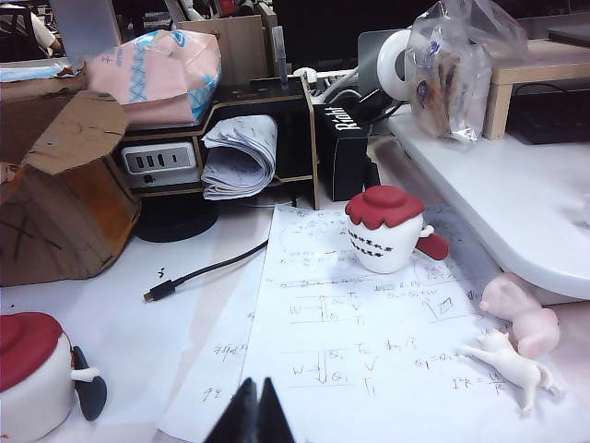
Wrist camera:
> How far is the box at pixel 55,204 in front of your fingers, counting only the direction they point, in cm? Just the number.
23.8
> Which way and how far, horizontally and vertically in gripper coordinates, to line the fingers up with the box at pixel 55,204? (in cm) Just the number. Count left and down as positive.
[19.9, 9.0]
